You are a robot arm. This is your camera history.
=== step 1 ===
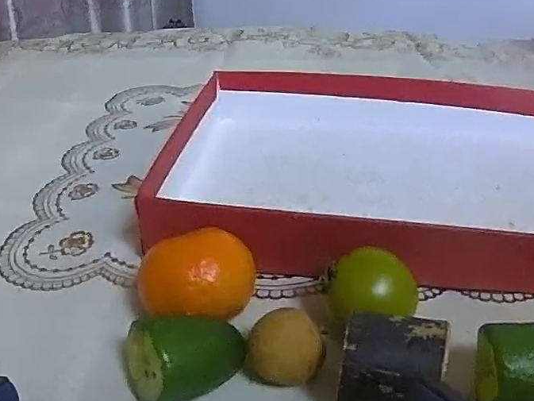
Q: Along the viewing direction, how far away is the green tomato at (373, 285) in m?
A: 0.206
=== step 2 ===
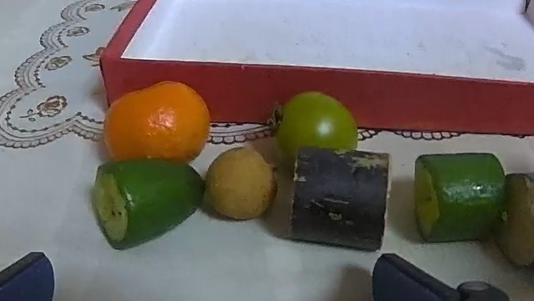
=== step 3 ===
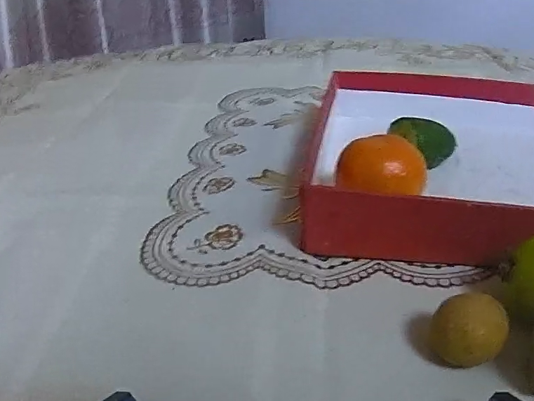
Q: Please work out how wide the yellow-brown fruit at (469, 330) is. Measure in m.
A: 0.028
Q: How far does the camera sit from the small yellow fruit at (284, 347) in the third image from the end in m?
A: 0.191
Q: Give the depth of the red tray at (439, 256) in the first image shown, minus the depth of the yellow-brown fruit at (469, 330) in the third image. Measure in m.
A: 0.068
